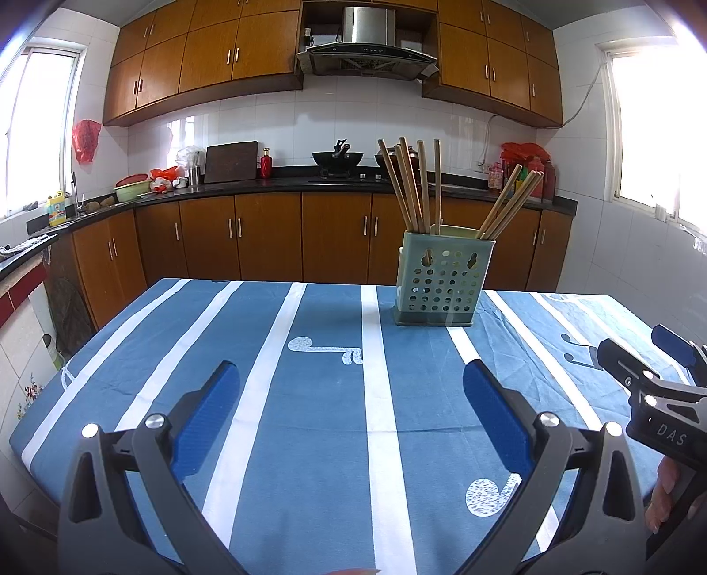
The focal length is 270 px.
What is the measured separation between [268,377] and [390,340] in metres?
0.174

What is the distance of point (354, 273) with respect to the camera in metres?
1.608

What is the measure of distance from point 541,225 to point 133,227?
2781 millimetres

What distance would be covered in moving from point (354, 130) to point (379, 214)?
0.815m

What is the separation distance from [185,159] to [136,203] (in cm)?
56.4

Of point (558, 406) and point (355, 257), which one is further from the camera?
point (355, 257)

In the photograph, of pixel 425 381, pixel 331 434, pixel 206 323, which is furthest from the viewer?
pixel 206 323

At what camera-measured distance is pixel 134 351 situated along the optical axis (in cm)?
29.3

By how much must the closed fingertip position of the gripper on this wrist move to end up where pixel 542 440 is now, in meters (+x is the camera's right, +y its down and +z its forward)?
(0.057, 0.011, -0.073)

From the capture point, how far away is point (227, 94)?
57.65 inches

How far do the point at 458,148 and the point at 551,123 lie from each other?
0.897 meters

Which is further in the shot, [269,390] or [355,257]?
[355,257]

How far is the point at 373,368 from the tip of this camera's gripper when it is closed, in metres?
0.200

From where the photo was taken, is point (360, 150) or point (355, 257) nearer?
point (355, 257)

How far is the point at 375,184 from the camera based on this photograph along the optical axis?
4.715ft

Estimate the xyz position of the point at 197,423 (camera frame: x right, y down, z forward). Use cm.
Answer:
(-5.3, 4.5, 7.3)

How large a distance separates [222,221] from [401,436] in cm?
152.2

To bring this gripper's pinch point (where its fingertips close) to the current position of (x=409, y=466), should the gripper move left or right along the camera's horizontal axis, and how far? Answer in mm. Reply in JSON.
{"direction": "right", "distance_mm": 50}

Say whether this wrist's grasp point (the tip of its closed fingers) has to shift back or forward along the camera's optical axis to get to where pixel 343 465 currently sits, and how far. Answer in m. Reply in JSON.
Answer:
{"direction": "forward", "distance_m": 0.068}

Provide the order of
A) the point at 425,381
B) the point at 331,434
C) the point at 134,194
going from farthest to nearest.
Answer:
the point at 134,194
the point at 425,381
the point at 331,434

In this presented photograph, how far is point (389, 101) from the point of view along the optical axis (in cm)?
166.9

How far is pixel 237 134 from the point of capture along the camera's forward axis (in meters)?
1.694

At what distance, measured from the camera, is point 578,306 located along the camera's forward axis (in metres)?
0.490

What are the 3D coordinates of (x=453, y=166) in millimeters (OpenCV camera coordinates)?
(798, -973, 1894)

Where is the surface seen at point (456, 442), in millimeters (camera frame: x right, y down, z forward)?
(100, 148, 219)

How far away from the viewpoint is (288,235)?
1.482 m

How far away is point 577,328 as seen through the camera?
1.317 feet
